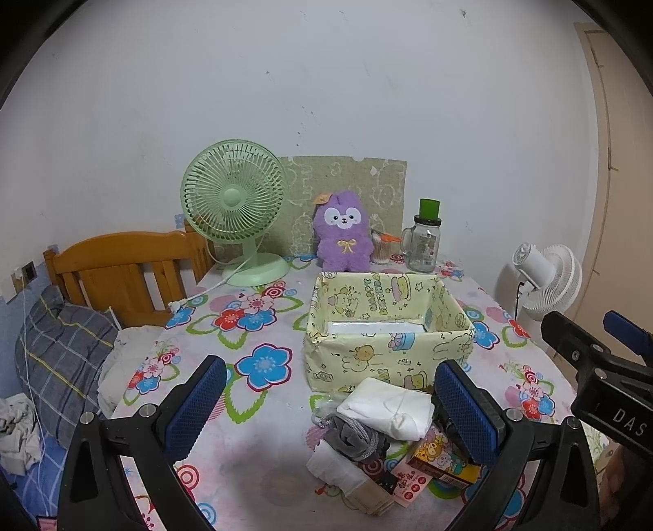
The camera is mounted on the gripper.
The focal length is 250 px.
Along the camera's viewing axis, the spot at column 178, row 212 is 24.6 inches out.
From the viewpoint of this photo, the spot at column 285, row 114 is 21.2 inches away.
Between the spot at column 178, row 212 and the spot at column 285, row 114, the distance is 16.2 inches.
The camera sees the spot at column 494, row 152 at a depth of 23.4 inches.
